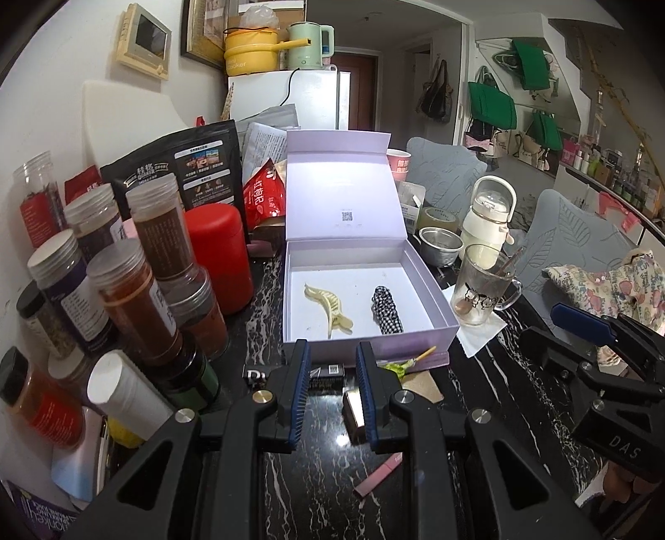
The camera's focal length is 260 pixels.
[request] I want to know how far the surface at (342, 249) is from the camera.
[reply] 46.1 cm
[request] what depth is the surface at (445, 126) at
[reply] 184.6 cm
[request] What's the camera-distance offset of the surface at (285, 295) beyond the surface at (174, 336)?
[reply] 11.7 cm
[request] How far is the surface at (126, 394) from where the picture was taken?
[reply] 13.8 cm
